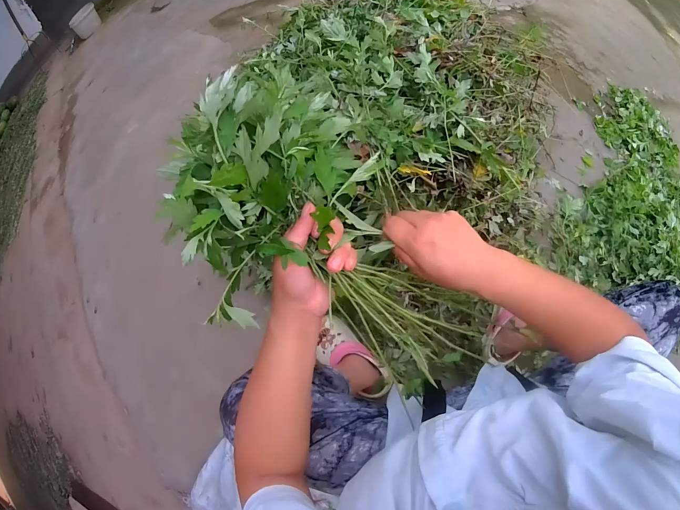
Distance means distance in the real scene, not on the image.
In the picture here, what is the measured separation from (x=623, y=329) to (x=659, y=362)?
0.204 ft

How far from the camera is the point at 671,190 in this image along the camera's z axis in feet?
2.186

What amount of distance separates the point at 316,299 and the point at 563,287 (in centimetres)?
24.2

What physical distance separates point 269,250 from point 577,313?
28.4 cm

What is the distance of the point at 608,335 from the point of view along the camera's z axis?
0.231 m

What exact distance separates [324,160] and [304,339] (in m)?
0.174

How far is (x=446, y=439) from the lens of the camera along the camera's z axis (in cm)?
24.1

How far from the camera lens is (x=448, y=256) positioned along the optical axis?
0.982 feet

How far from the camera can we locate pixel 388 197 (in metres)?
0.492

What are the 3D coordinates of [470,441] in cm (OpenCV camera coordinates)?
(10.5, 16.4, 22.9)

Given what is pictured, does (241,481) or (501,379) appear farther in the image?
(501,379)

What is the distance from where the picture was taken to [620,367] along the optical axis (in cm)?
20.0

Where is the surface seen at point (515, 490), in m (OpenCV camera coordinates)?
(0.121, 0.182, 0.167)

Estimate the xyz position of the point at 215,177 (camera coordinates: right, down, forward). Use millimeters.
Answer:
(-98, -58, 232)

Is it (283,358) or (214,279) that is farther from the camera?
(214,279)

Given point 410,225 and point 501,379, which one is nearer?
point 410,225

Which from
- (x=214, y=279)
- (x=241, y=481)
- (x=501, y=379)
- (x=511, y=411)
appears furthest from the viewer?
(x=214, y=279)

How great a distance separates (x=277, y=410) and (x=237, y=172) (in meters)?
0.223

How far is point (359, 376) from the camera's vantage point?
686 millimetres

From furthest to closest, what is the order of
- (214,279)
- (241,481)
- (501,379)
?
(214,279) > (501,379) > (241,481)

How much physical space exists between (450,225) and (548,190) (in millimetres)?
711

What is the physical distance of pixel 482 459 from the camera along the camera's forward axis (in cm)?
20.7

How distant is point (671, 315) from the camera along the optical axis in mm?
299
